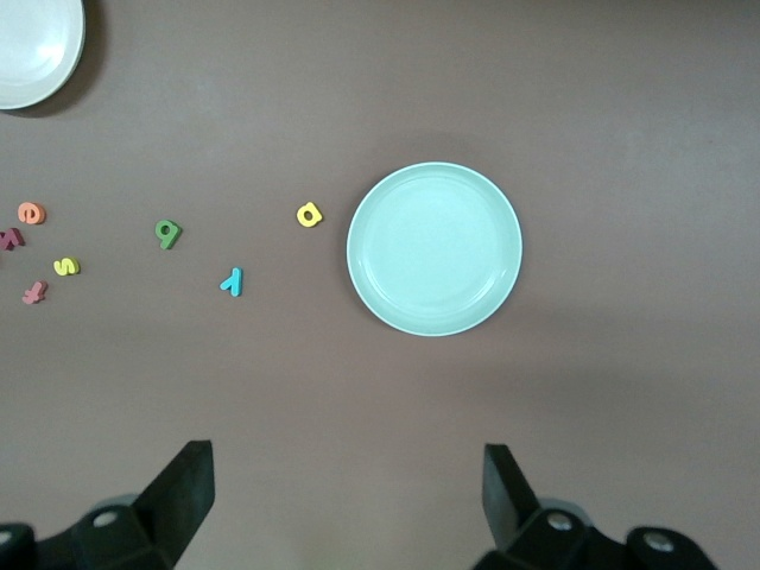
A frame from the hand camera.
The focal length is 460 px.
> sideways + vertical offset from gripper axis to the blue plate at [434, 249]
A: left by 7.5 cm, then up by 5.9 cm
B: right by 7.5 cm, then down by 5.9 cm
C: left by 7.5 cm, then down by 5.9 cm
D: right by 7.5 cm, then up by 5.9 cm
D
> How far ahead, along the approach direction, is the blue plate from the gripper fingers?
A: 38.6 cm
B: 58.6 cm
C: 25.5 cm
D: 16.8 cm
A
